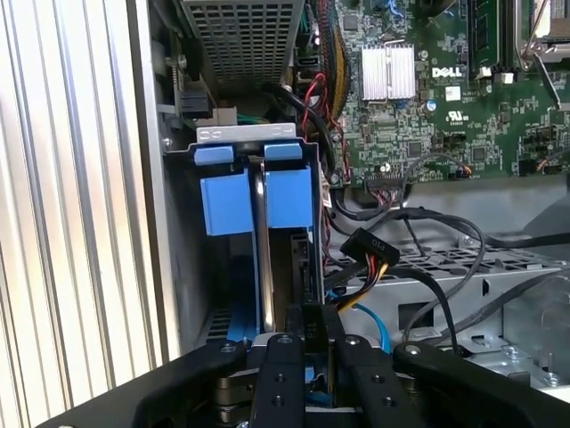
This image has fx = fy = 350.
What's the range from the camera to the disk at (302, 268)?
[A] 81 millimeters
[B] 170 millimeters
[B] 170 millimeters

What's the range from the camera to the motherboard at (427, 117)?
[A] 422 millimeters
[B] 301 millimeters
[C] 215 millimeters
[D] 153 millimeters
[B] 301 millimeters

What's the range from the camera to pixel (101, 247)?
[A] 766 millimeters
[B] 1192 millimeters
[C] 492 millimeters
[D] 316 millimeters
[D] 316 millimeters

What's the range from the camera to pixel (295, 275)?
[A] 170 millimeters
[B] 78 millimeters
[A] 170 millimeters

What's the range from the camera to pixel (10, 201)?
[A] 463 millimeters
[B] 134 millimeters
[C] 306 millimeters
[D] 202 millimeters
[C] 306 millimeters

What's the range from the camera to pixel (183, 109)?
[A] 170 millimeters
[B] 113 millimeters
[A] 170 millimeters

